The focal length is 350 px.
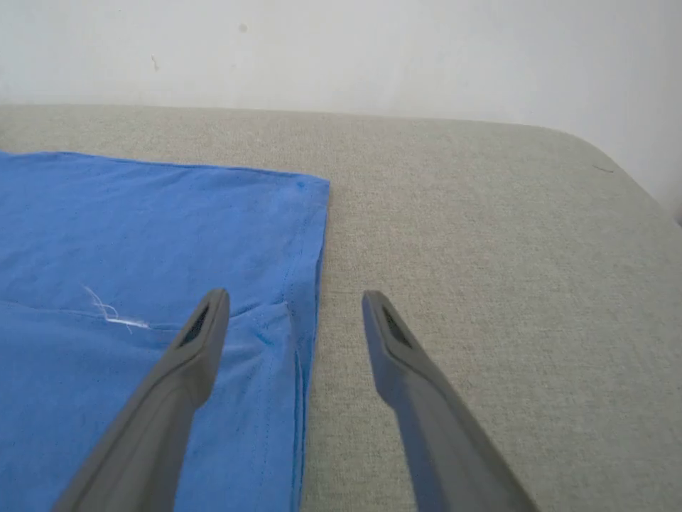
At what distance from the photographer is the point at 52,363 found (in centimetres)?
14.7

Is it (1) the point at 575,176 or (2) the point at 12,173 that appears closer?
(2) the point at 12,173

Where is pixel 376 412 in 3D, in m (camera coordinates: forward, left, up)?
(0.164, -0.017, -0.074)

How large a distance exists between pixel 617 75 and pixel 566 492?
1.958ft

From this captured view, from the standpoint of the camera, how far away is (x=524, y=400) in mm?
183

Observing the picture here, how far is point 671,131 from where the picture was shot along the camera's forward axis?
609 mm

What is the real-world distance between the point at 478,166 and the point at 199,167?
243mm

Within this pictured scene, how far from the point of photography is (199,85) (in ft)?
1.630

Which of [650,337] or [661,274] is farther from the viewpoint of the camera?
[661,274]

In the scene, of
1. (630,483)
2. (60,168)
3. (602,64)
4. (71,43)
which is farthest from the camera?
(602,64)

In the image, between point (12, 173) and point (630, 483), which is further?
point (12, 173)

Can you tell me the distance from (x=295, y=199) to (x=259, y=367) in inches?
5.16

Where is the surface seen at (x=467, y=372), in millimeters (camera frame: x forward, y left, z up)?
(187, -65, -61)

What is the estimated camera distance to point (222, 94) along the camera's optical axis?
50.8cm

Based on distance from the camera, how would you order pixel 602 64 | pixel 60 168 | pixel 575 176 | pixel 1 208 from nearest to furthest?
pixel 1 208, pixel 60 168, pixel 575 176, pixel 602 64

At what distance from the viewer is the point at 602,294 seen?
0.244 m

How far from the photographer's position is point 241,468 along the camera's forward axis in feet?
0.454

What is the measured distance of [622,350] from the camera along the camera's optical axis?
0.215 m

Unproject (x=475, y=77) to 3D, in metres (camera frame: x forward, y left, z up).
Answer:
(0.527, -0.185, 0.248)

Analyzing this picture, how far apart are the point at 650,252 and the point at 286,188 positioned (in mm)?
279

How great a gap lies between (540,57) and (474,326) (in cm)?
47.5

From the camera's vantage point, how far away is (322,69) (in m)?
0.500

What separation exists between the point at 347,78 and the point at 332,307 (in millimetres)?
418
